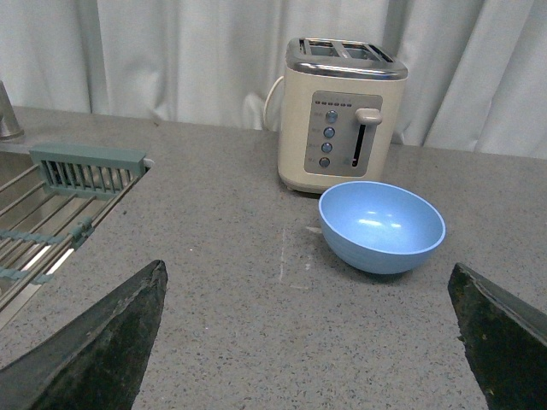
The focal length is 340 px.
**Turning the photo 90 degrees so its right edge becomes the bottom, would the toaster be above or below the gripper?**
below

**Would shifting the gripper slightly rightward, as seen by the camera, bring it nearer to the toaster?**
yes

